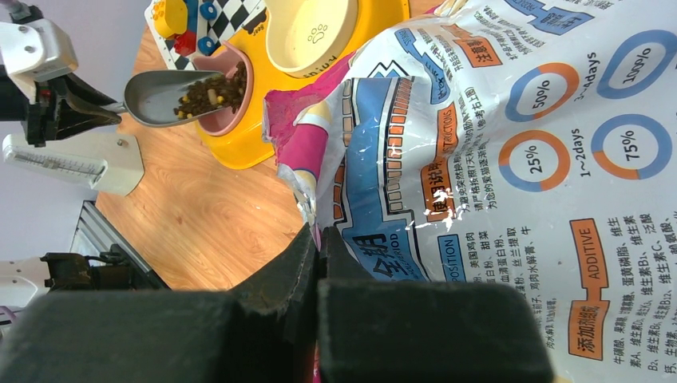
Any idea how far the spot at pixel (195, 88) is from the spot at pixel (215, 218) (inches)?

7.8 inches

Which is nearer in depth, the spot at pixel (215, 218) or the spot at pixel (524, 170)?

The spot at pixel (524, 170) is nearer the lens.

Depth reading at the spot at pixel (311, 223) (inches)?

I'd estimate 4.8 inches.

Give the depth of the spot at pixel (195, 88) relative to the camera. (Unit: inches)

About 19.2 inches from the camera.

I'd like to know which is nearer the camera: the spot at pixel (220, 223) or the spot at pixel (503, 159).

The spot at pixel (503, 159), by the look of it.

Depth reading at the spot at pixel (58, 259) (inches)?

Its depth is about 21.8 inches.

